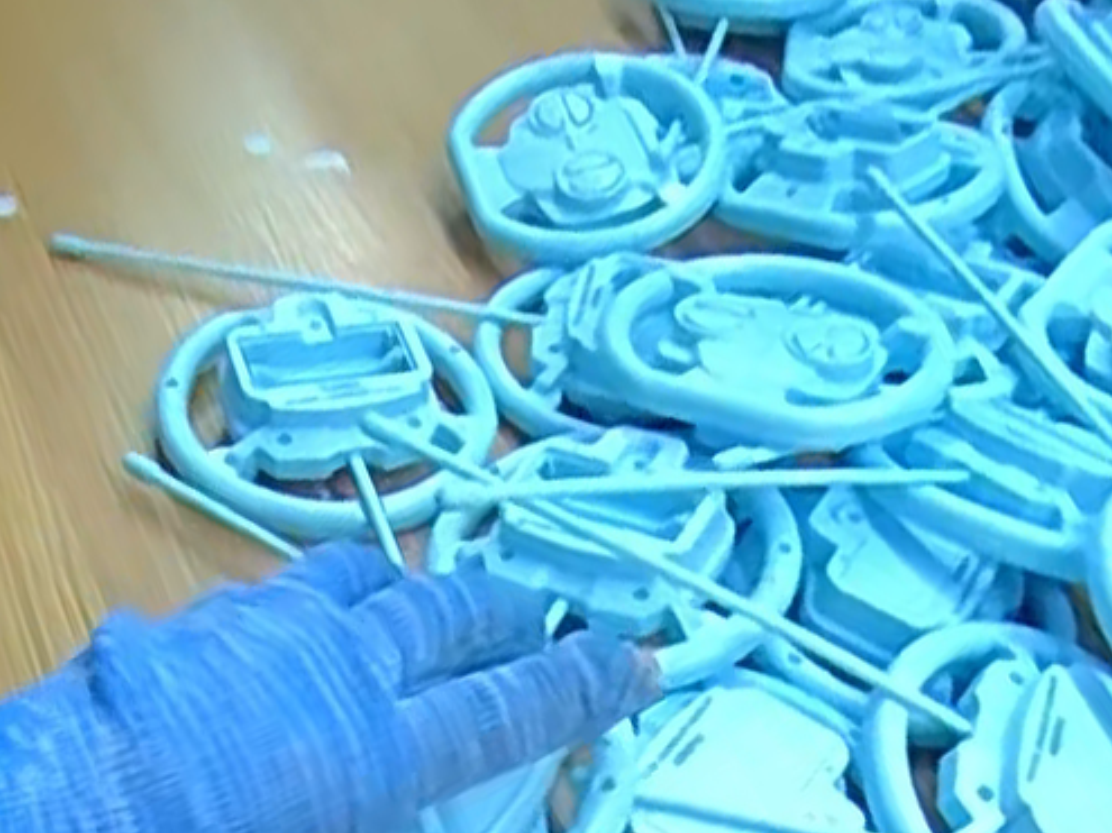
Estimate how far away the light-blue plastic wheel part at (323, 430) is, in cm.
46.5
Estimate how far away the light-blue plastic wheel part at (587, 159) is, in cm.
57.9
